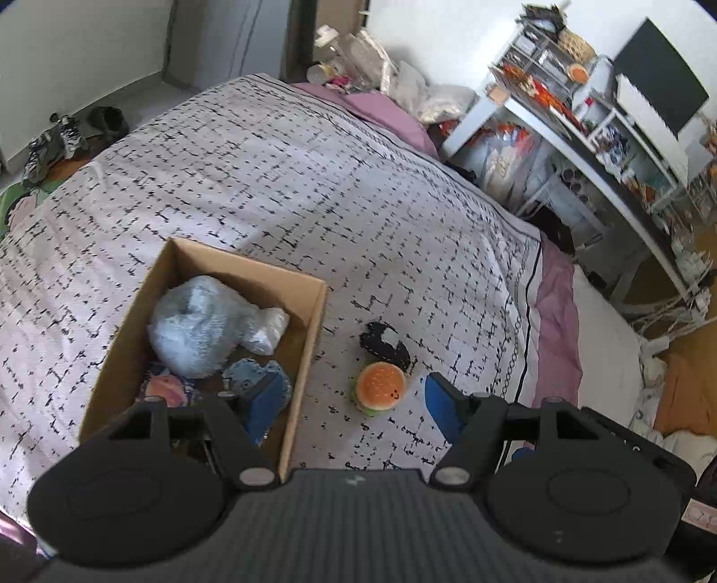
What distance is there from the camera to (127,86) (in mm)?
1019

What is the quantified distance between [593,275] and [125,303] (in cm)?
127.2

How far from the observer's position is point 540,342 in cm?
50.2

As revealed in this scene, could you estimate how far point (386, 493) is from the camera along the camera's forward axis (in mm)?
55

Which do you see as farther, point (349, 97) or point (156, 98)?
point (156, 98)

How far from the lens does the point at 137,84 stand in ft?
3.49

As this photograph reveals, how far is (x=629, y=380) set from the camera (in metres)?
0.58

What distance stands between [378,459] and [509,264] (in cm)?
43.1

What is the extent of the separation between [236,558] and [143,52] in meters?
1.77

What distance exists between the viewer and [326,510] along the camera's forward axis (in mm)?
51

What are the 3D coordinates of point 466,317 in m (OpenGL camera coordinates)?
(0.158, -0.026, -0.453)

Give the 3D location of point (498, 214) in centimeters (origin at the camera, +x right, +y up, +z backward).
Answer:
(30.0, 17.7, -63.7)

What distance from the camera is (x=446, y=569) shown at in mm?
37

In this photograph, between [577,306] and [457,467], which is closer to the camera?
[457,467]

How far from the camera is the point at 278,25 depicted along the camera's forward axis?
918 millimetres

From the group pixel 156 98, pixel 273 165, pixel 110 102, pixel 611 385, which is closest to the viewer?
pixel 273 165

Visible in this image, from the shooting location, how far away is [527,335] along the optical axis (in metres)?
0.49

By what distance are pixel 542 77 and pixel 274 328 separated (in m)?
0.94

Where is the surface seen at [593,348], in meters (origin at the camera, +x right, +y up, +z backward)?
(0.507, -0.105, -0.570)

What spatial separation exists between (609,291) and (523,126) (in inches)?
29.82

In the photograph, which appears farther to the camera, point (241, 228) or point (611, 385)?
point (611, 385)

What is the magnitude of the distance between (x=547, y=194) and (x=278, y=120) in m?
1.00

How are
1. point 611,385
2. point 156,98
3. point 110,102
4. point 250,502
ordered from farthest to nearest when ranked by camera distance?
point 156,98 > point 110,102 > point 611,385 > point 250,502
